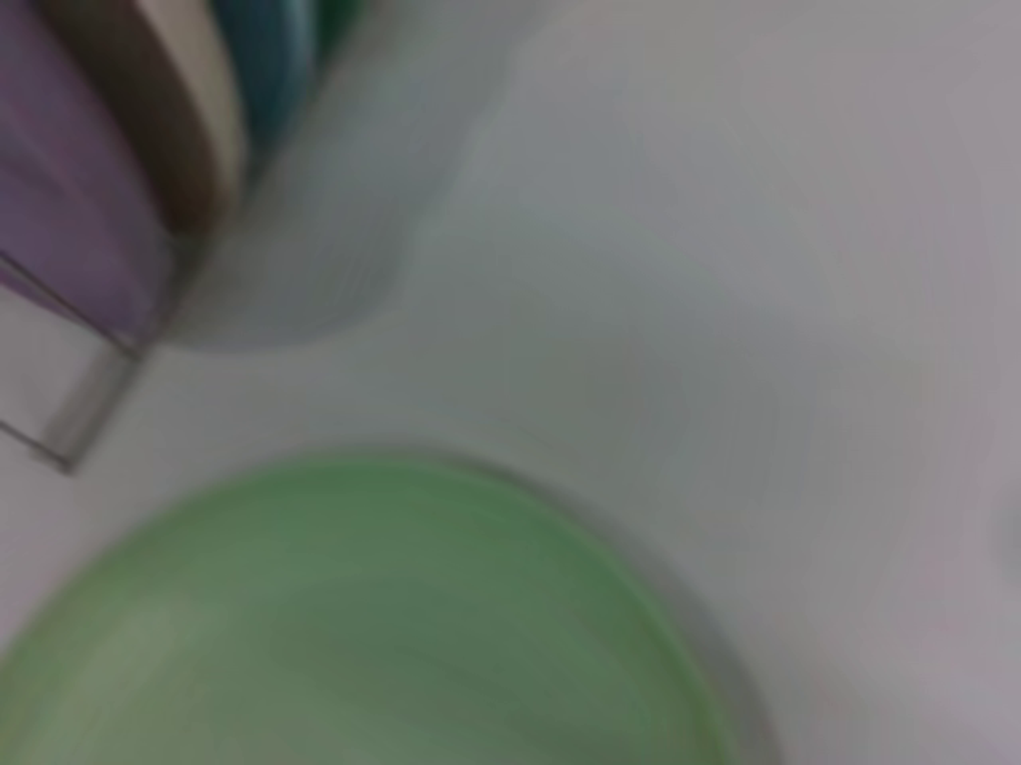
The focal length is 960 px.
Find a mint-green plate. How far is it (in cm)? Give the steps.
Pixel: (353, 623)
Opposite edges: (45, 610), (658, 610)
Span in pixels = 658 - 45 = 613 px
Actual span ≈ 16.2 cm
Distance from the camera = focal length * actual span / span in pixels = 960 * 16.2 / 613 = 25.4 cm
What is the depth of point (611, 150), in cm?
29.1
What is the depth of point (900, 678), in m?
0.215
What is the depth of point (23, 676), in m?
0.253
